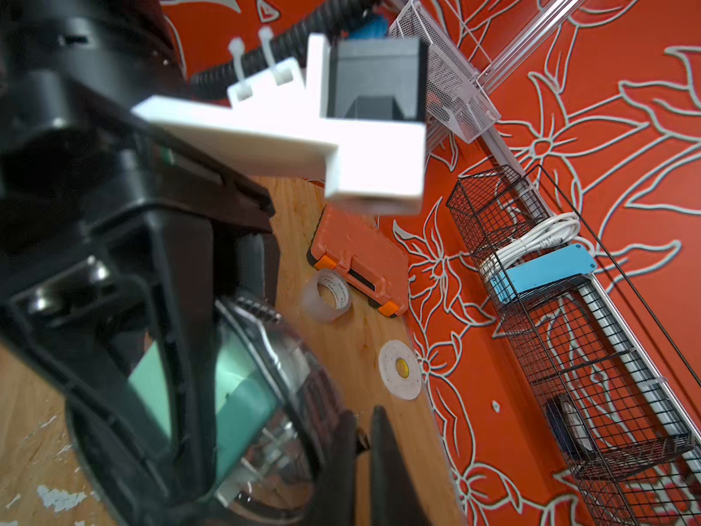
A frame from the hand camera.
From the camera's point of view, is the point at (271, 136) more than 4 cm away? Yep
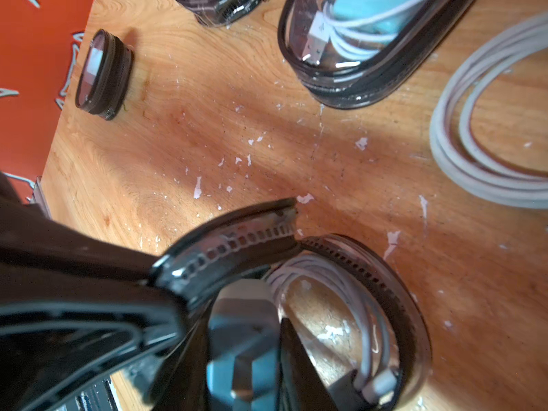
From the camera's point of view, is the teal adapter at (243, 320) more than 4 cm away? Yep
